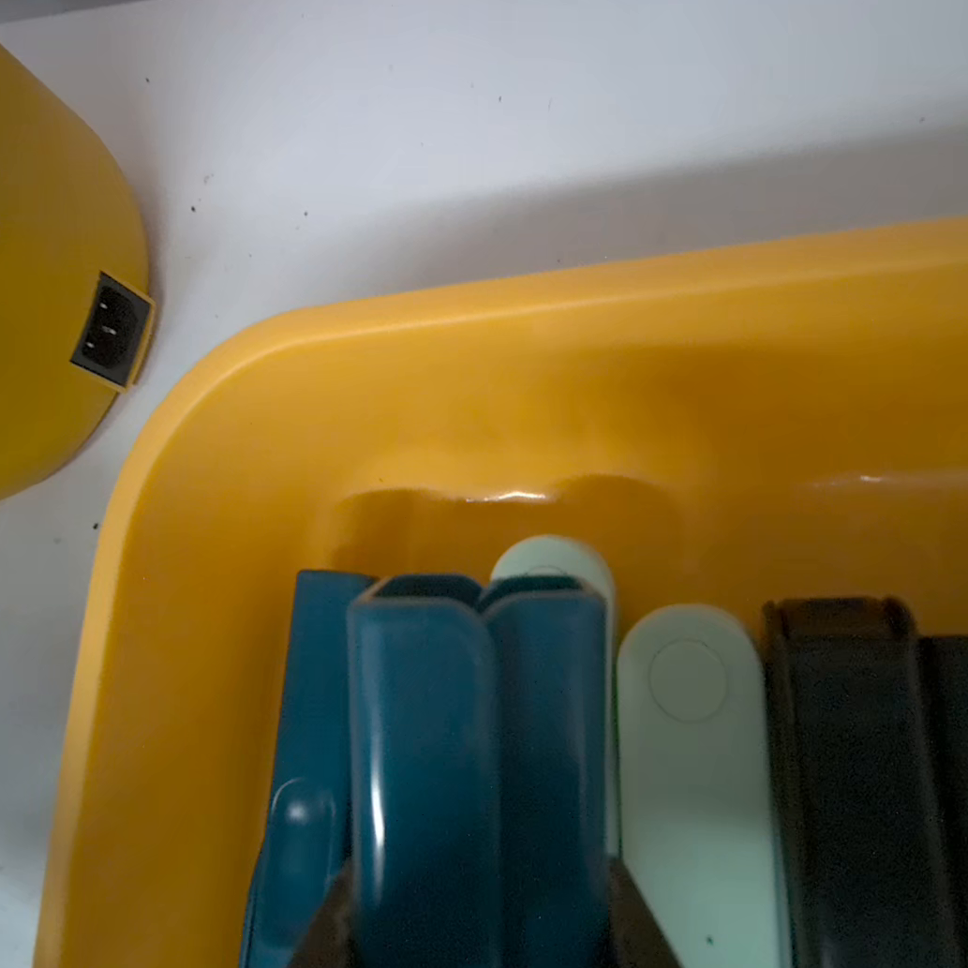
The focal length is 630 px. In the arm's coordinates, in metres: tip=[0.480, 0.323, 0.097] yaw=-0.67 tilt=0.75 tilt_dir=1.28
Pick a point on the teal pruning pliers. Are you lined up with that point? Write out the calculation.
Teal pruning pliers: pixel (464, 753)
Going straight down, the gripper lands at: (487, 889)
Error right in the image: about 0.007 m, after correcting for the viewing angle (in raw pixels, the point is left of the landing spot)
Error up in the image: about 0.021 m
Image right, in the arm's axes = (cos(yaw), sin(yaw)) = (cos(-0.67), sin(-0.67)) = (0.784, -0.621)
Image up, in the arm's axes = (-sin(yaw), cos(yaw)) = (0.621, 0.784)
Move = error right * image right + error up * image up = 0.007 * (0.784, -0.621) + 0.021 * (0.621, 0.784) = (0.019, 0.012) m
Goal = tip + move = (0.480, 0.323) + (0.019, 0.012) = (0.499, 0.335) m
Distance to move = sqrt(0.019^2 + 0.012^2) = 0.022 m
Lined up (within 0.02 m)? 0.022 >= 0.02, so no
